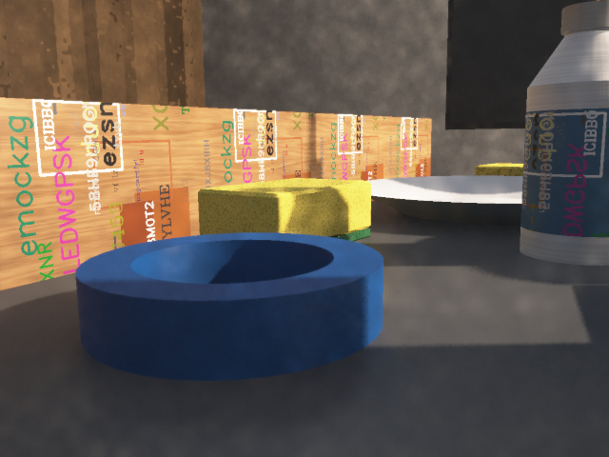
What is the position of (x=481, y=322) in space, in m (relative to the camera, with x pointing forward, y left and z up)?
(0.210, -0.066, -0.035)

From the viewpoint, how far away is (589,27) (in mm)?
293

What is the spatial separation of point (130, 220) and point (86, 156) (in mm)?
109

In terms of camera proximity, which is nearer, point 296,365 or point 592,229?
point 296,365

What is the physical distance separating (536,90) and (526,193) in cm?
5.7

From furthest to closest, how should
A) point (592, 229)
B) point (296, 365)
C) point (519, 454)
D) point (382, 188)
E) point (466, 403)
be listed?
point (382, 188)
point (592, 229)
point (296, 365)
point (466, 403)
point (519, 454)

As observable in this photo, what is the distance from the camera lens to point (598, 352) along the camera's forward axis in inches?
7.05

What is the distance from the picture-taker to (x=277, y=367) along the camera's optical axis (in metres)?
0.165

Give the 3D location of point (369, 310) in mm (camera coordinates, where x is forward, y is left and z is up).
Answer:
(188, -22, -28)

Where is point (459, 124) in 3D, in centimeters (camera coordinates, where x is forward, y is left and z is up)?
(103.3, -28.4, 19.2)

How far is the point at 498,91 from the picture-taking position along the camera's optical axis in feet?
3.265

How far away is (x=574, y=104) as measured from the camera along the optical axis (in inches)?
11.33

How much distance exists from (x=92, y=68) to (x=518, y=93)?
2.816m

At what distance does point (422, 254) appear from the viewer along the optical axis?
1.078 feet

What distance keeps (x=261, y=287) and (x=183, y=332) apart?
2.7cm

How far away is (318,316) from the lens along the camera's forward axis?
16.9 cm

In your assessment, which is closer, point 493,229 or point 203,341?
point 203,341

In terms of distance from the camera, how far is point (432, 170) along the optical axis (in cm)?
345.8

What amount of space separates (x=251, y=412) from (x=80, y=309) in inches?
3.08

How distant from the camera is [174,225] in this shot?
84.0 centimetres

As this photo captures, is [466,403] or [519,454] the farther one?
[466,403]

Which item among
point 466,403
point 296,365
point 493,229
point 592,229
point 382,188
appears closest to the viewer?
point 466,403
